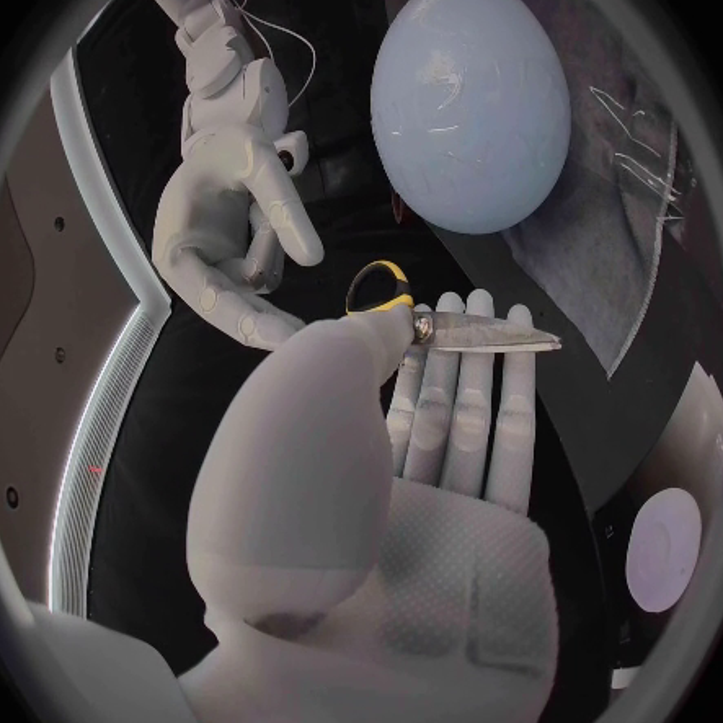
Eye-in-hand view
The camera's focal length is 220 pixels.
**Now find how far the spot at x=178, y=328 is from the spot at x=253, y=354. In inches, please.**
27.9 in.

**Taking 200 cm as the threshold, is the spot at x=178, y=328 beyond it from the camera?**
No.

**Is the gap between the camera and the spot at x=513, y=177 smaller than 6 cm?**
No.

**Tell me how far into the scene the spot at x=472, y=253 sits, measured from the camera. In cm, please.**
34.4 cm.

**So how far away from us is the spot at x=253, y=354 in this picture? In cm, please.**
84.2 cm.

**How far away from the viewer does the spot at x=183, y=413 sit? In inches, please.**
29.2 in.

